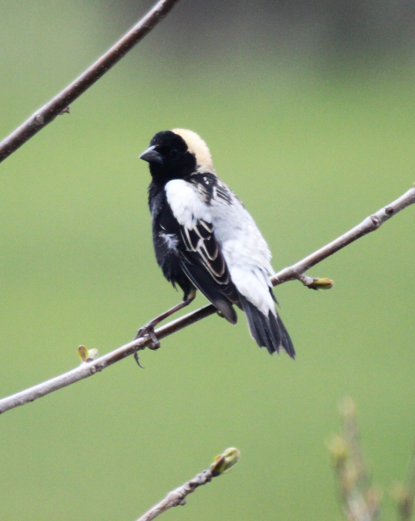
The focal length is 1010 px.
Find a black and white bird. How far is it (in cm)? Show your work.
Position in the image: (210, 236)
Edge pixels: (155, 135), (274, 352)
Apparent size = √((274 − 155)² + (352 − 135)²) = 247 px
True size ≈ 15.3 cm
Depth = focal length × true size ÷ apparent size = 1010 × 15.3 ÷ 247 = 62.6 cm
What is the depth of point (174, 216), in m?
0.632
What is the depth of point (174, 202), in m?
0.642
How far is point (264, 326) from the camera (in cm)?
57.0
